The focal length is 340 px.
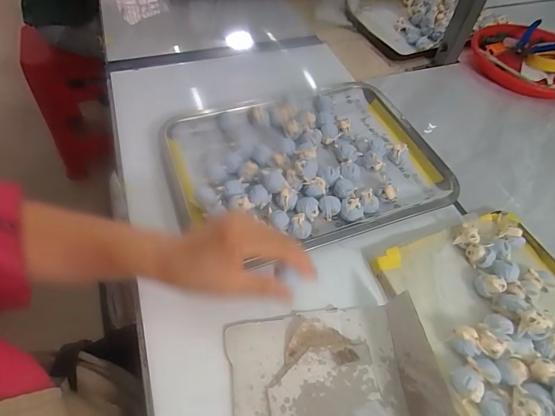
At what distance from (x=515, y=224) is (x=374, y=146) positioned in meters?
0.199

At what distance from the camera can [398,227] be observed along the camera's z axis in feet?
1.386

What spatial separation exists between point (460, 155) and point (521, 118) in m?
0.154

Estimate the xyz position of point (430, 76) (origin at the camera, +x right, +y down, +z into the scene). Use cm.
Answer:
(28.2, -24.3, 62.8)

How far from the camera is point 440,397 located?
0.277 m

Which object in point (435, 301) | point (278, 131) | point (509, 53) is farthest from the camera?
point (509, 53)

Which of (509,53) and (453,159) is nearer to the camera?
(453,159)

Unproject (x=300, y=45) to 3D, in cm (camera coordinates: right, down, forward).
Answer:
(4.5, -31.8, 66.2)

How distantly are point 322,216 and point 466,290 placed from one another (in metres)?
0.180

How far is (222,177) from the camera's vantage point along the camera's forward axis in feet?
1.408

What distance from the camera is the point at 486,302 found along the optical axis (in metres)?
0.371

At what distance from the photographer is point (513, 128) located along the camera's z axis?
542 mm

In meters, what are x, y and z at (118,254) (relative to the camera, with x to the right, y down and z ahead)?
(-0.140, 0.041, 0.300)

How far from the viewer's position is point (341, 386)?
31.0 centimetres

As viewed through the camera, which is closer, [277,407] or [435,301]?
[277,407]

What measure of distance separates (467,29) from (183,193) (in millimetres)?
607

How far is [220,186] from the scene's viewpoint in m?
0.419

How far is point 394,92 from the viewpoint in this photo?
1.993 ft

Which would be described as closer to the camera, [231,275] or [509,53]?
[231,275]

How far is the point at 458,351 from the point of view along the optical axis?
0.328 metres

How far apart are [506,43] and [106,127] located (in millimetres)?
1512

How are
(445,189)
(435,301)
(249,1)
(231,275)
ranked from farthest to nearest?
(249,1) > (445,189) > (435,301) > (231,275)

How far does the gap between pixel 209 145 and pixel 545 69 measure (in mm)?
645
